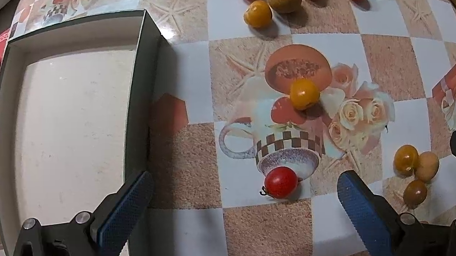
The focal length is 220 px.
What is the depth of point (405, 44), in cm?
16.9
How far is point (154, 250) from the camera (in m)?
0.14
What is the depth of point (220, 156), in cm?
15.4
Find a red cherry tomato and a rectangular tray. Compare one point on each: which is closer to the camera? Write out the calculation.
Red cherry tomato: at (280, 181), depth ≈ 13.6 cm
Rectangular tray: at (75, 88), depth ≈ 15.8 cm
Compare the depths: 13.6 < 15.8
Closer to the camera: red cherry tomato
